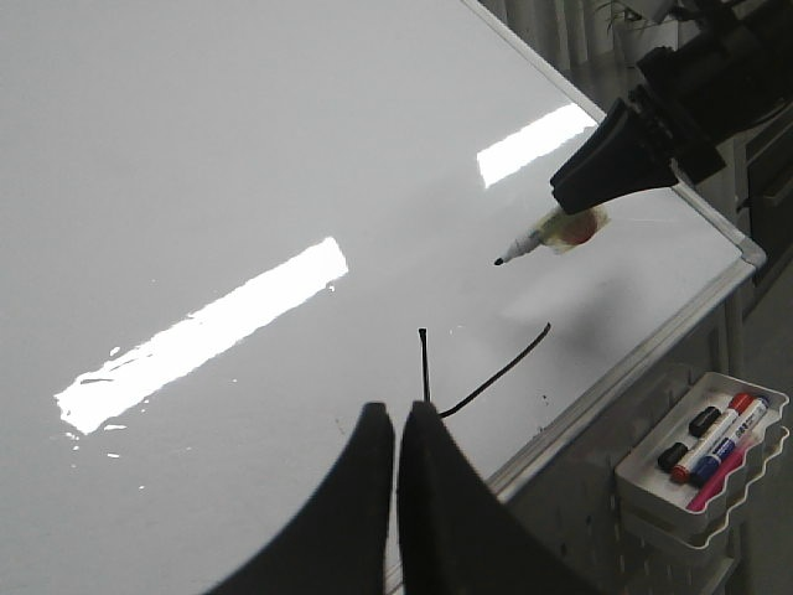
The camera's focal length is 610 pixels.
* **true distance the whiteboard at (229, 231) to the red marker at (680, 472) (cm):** 46.9
